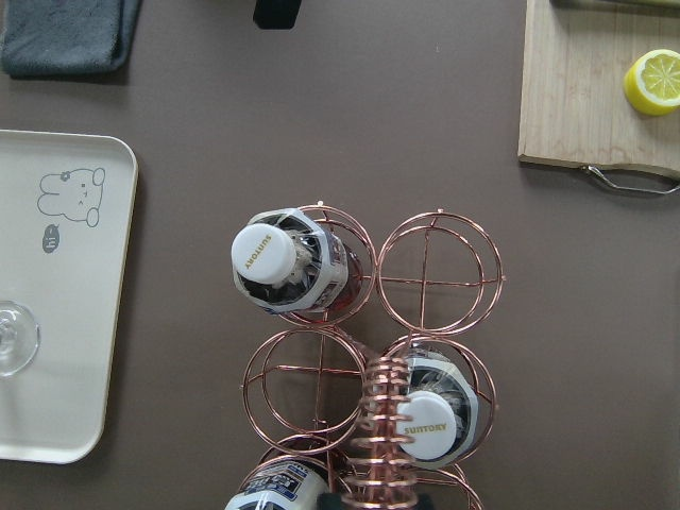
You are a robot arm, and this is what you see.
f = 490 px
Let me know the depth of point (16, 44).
19.6in

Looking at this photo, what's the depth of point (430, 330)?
17.5in

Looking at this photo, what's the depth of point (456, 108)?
19.6in

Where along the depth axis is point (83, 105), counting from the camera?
19.7in

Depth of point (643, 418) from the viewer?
17.9in

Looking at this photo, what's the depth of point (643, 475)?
17.6in

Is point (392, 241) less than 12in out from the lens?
no

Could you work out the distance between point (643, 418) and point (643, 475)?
2.0in

